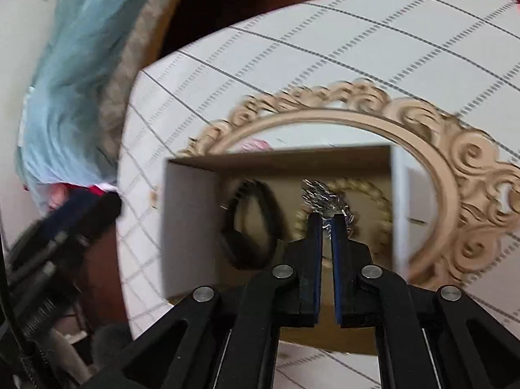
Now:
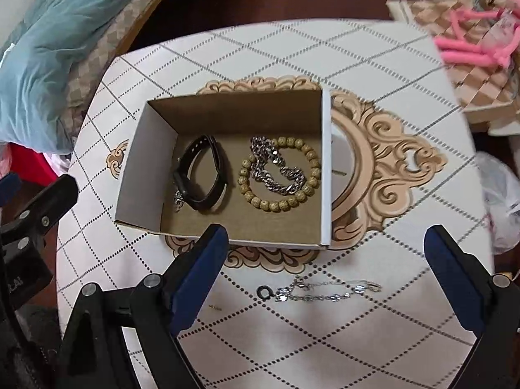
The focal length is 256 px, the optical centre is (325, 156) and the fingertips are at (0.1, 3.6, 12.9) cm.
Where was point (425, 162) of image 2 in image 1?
out of view
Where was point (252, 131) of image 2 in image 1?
[304, 170]
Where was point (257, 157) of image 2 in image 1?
[313, 208]
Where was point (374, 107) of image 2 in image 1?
[458, 122]
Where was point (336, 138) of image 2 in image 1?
[412, 173]
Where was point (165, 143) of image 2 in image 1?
[205, 193]
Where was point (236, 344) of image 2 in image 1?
[302, 382]
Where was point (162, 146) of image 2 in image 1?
[201, 197]
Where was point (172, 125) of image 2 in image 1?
[210, 169]
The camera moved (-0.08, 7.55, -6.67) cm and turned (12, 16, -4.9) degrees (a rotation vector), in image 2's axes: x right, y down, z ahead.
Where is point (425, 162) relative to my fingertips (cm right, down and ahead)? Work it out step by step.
Same point in image 1: out of view, so can't triangulate
Depth ~ 24.8 cm
Right of the camera ~ 10.3 cm
Down from the camera ~ 0.6 cm
From the fingertips = (right, down, depth) - fingertips = (10.3, 0.6, 24.8) - (0.1, 3.6, 12.9) = (10.2, -3.0, 11.9) cm
Between the fingers? no
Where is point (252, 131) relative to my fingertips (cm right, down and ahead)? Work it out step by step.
Same point in image 1: (304, 170)
Lens distortion: small
With the camera's turn undone = (304, 170) rotated by (-12, -16, 4.9) degrees = (222, 223)
Parallax in y = 223 - 131 = 92 px
Pixels from centre = 223 - 156 = 67 px
Depth = (focal length * move down - pixels from centre * move ahead) / parallax = (256 * 7.55 - 67 * (-6.67)) / 92 = (1932.8 - (-446.89)) / 92 = 2379.69 / 92 = 25.9 cm
Right of the camera ~ -7.6 cm
Down from the camera ~ -2.7 cm
From the fingertips = (right, down, depth) - fingertips = (-7.6, -2.7, 25.9) - (0.1, 3.6, 12.9) = (-7.7, -6.3, 13.0) cm
Between the fingers? no
